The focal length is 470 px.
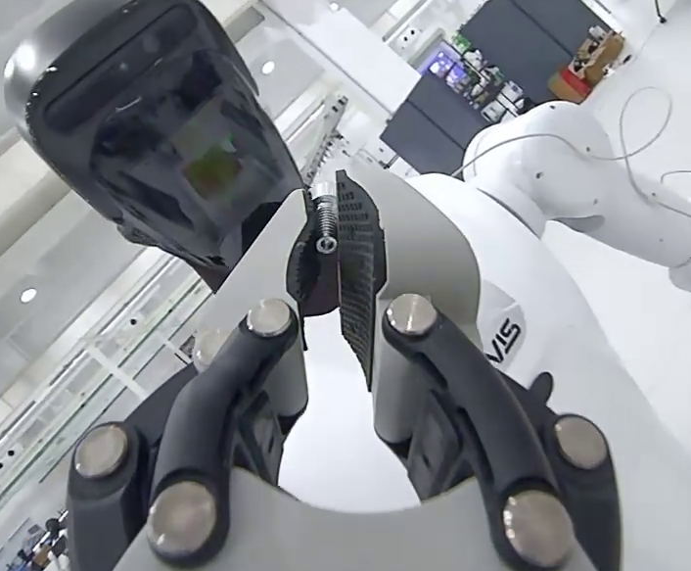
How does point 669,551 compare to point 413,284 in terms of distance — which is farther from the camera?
point 669,551

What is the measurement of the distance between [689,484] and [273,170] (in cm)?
43.2

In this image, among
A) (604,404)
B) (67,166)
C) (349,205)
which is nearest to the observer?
(349,205)

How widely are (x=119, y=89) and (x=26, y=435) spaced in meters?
6.945

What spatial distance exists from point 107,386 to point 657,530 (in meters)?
6.549

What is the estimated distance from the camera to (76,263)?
568.3cm

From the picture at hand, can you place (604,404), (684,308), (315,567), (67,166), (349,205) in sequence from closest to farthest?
(315,567) → (349,205) → (67,166) → (604,404) → (684,308)

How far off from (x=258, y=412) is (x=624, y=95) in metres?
4.431

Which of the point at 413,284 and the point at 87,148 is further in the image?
the point at 87,148

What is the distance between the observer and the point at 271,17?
445.2cm

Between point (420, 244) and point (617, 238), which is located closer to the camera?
point (420, 244)

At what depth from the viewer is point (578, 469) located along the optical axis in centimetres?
7.1

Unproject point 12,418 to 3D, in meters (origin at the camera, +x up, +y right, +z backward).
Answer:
(-1.548, -3.950, -5.885)

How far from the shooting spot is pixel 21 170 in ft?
13.084

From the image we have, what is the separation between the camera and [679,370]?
1.614 meters

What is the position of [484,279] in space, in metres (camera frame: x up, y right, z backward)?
(0.003, 0.092, -0.324)

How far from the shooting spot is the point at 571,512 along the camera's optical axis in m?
0.068

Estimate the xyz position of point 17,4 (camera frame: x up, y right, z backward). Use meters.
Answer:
(2.050, -2.464, -3.189)

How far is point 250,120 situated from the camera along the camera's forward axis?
1.122 ft

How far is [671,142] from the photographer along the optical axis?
104.55 inches

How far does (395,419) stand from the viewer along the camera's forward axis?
0.097 metres

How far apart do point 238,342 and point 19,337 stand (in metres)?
6.914

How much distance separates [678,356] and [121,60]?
1.939 m
